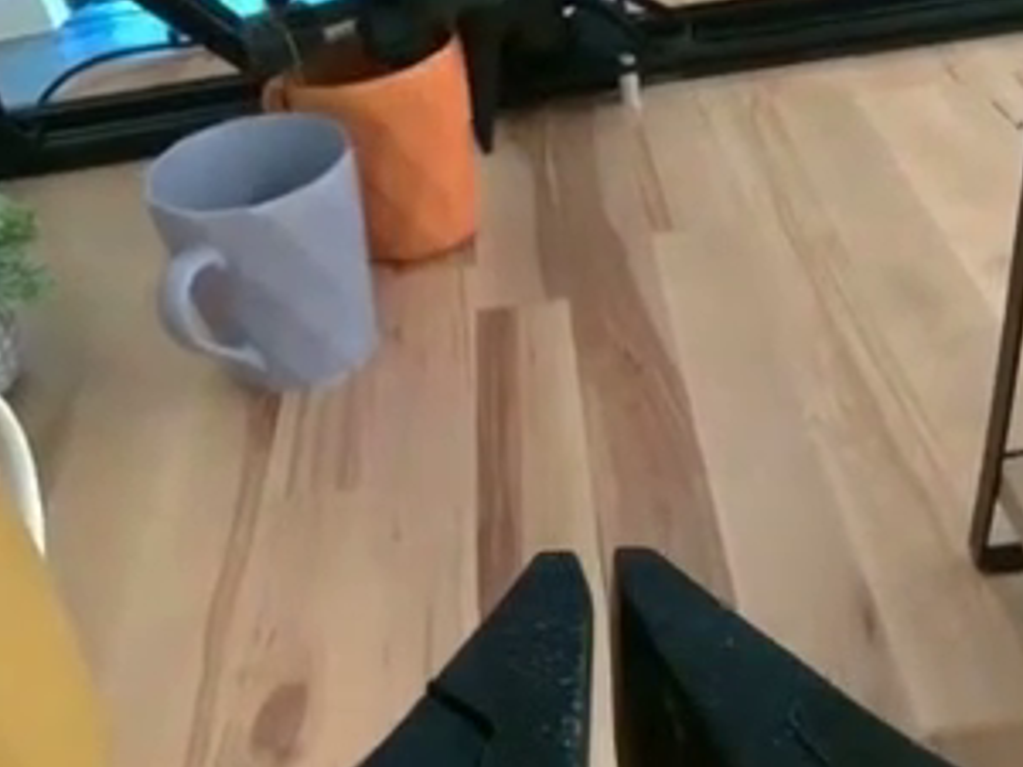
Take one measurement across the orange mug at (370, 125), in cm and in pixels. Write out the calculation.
True size: about 10.4 cm
Edges: (359, 47), (389, 259)
Size in pixels = sqrt((389 - 359)^2 + (259 - 47)^2) = 214 px
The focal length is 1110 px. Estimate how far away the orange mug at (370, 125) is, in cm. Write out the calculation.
Distance from the camera = focal length * true size / size in pixels = 1110 * 10.4 / 214 = 53.9 cm
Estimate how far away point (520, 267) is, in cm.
54.8
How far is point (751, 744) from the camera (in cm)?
6.7
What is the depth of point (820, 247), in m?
0.523
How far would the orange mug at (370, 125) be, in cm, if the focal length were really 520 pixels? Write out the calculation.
Distance from the camera = focal length * true size / size in pixels = 520 * 10.4 / 214 = 25.3 cm
